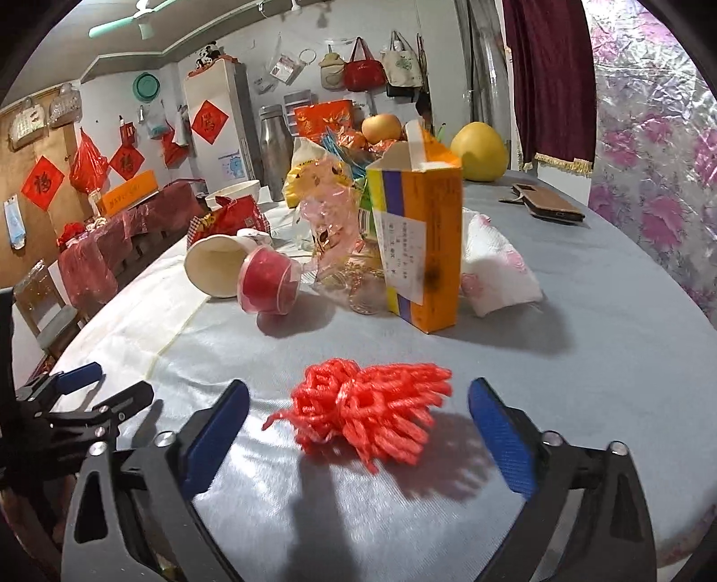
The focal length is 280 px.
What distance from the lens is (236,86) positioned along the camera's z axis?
1678 millimetres

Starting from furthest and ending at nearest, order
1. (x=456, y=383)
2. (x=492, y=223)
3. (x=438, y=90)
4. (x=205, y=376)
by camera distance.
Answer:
(x=438, y=90), (x=492, y=223), (x=205, y=376), (x=456, y=383)

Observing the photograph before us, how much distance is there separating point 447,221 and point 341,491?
0.464ft

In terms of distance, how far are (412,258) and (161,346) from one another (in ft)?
0.735

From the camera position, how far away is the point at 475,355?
0.157 m

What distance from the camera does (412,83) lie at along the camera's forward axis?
1.670 meters

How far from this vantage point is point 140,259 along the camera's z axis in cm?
134.4

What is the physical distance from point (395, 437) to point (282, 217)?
0.412 m

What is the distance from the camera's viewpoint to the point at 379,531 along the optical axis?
0.284 feet

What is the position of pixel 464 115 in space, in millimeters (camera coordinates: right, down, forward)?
(844, -1534, 1737)

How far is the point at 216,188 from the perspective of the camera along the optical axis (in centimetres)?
223.5

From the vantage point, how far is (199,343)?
0.199 m

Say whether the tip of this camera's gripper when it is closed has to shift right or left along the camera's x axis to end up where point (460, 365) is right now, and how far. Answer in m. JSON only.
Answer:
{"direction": "right", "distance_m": 0.058}

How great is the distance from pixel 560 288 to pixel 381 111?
7.860ft

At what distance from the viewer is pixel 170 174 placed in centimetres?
222.4

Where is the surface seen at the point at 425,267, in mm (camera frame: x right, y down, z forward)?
(36, -20, 149)

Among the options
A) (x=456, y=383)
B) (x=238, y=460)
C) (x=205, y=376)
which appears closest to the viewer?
(x=238, y=460)

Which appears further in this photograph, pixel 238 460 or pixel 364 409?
pixel 238 460

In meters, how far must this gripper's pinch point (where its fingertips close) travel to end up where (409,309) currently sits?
0.067

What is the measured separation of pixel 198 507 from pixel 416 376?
0.426ft

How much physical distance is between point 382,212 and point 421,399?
0.332 feet

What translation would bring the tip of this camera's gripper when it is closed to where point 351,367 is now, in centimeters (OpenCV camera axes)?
(-0.5, -0.7, -0.1)

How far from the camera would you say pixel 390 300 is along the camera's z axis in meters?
0.193

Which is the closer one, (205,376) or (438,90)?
(205,376)

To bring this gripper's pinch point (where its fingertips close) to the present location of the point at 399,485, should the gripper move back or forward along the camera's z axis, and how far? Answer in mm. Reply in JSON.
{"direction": "back", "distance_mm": 26}

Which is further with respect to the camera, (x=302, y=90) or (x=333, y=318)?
(x=302, y=90)

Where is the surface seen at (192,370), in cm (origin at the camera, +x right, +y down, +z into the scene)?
(-12.6, 4.9, 17.5)
